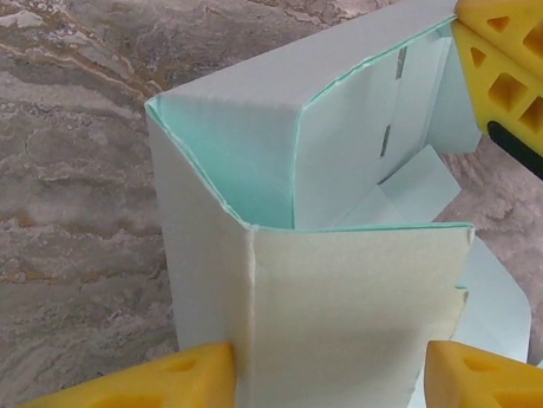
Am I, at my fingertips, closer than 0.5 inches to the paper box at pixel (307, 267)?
no
